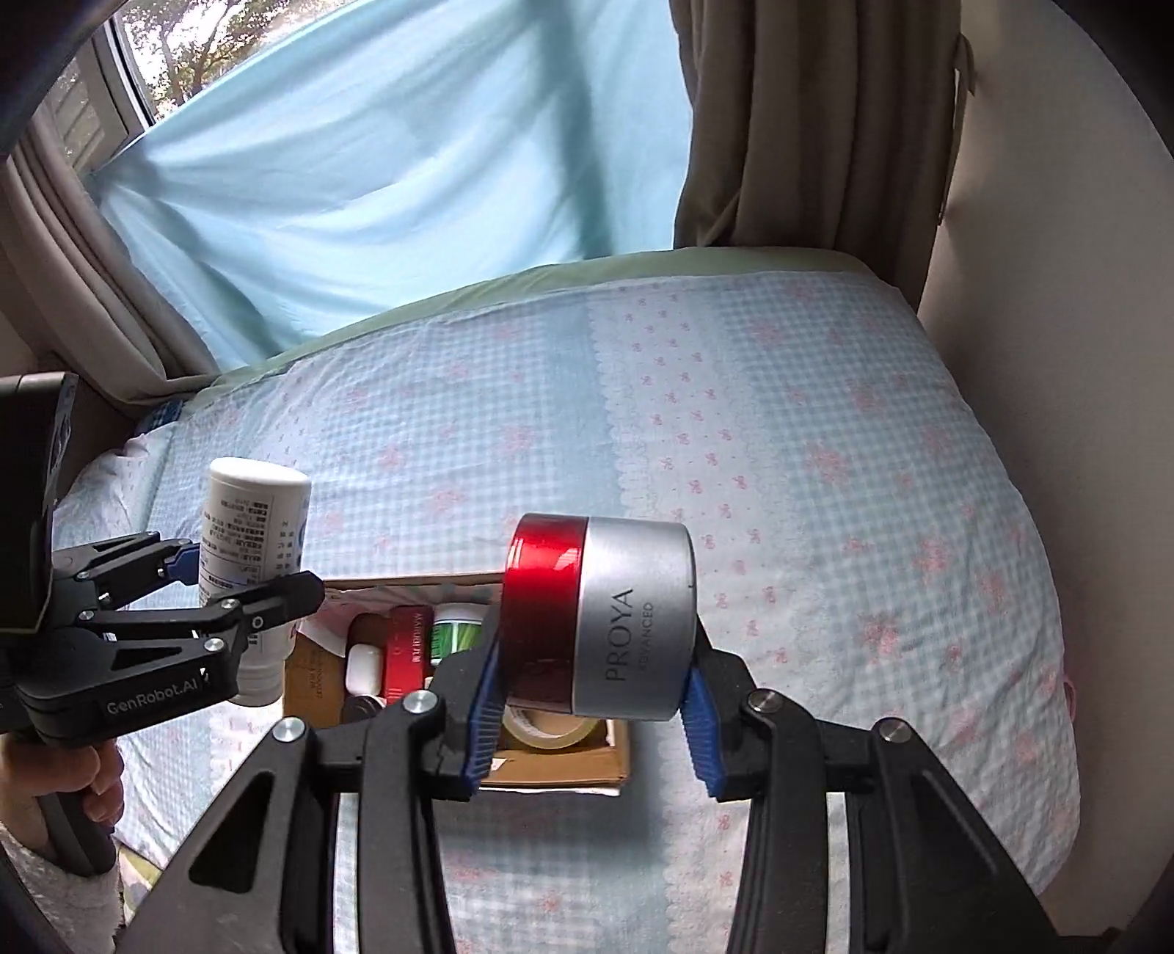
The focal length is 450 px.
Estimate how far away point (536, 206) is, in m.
0.757
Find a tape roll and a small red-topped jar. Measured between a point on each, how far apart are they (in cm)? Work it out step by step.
Tape roll: at (556, 730), depth ≈ 36.9 cm
Small red-topped jar: at (596, 594), depth ≈ 9.5 cm
Difference across the image ≈ 18.8 cm
Depth difference = 36.9 - 9.5 = 27.4 cm
Total distance = √(difference across the image² + depth difference²) = √(18.8² + 27.4²) = 33.2 cm
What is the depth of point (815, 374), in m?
0.501
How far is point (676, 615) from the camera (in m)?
0.094
